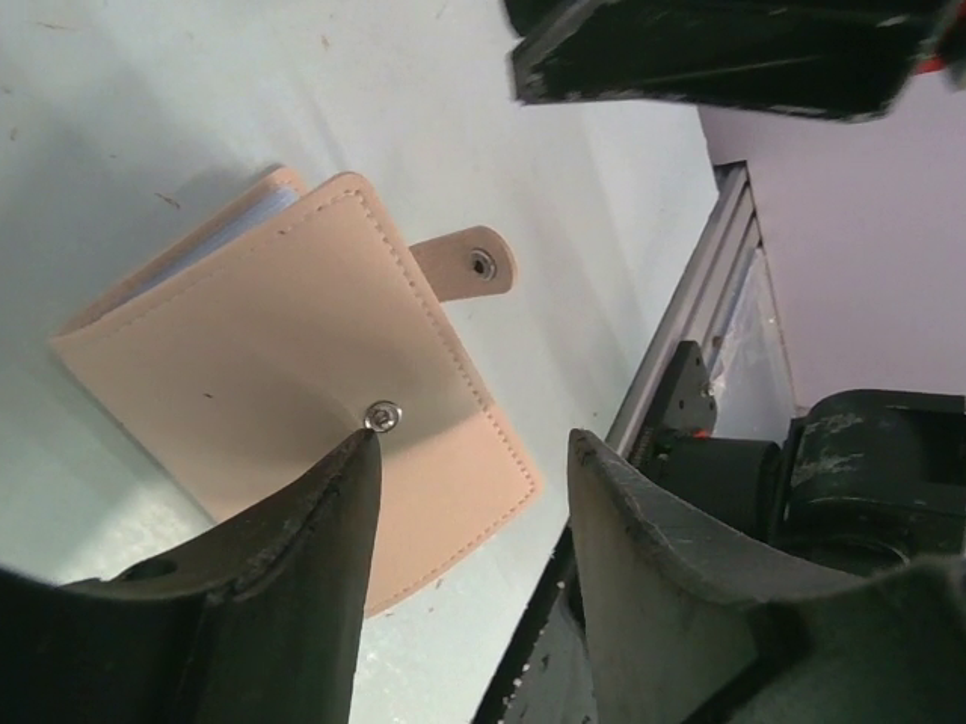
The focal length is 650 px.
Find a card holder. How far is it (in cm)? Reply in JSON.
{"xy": [276, 346], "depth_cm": 13.2}
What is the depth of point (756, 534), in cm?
31.1
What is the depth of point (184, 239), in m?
0.159
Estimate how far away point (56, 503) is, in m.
0.137
